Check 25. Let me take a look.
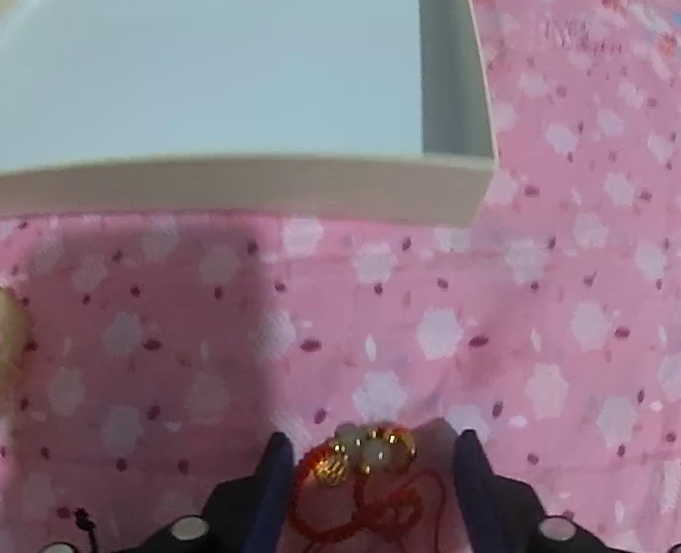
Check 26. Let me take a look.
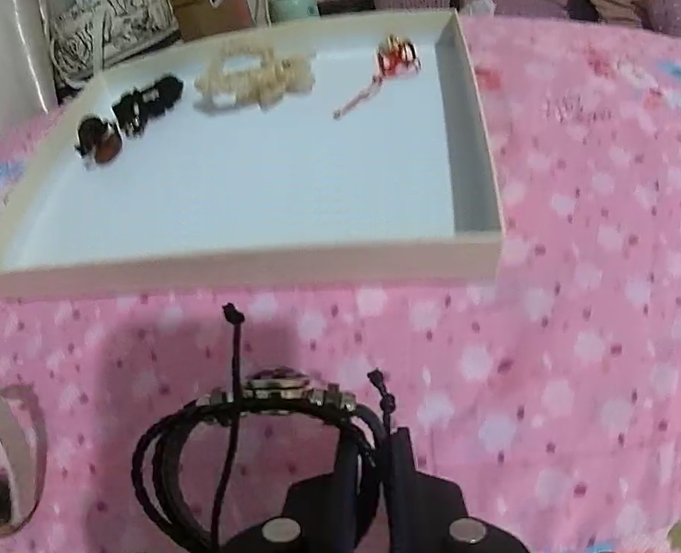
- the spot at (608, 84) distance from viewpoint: 27 cm
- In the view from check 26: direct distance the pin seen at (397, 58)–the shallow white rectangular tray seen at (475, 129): 13 cm
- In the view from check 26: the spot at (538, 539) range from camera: 14 cm
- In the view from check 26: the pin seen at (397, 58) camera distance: 33 cm
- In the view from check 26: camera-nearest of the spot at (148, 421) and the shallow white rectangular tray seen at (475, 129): the spot at (148, 421)
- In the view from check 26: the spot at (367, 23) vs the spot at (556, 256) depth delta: 12 cm
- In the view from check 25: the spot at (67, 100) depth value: 20 cm
